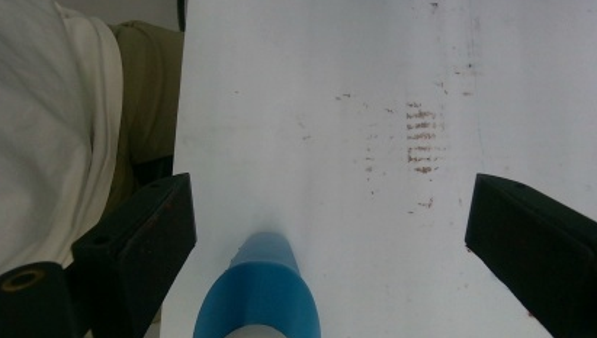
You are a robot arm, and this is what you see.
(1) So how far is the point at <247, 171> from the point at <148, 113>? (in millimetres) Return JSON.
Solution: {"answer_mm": 178}
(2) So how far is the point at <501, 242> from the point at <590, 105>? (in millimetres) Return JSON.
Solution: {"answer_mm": 368}
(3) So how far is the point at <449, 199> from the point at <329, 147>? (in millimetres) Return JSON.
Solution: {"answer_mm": 129}
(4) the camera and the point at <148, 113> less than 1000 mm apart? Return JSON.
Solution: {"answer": true}
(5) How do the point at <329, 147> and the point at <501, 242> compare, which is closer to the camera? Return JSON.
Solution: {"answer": "point at <501, 242>"}
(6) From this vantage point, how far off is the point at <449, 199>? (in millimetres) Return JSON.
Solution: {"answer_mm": 307}
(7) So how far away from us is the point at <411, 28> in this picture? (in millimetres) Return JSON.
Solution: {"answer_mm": 330}
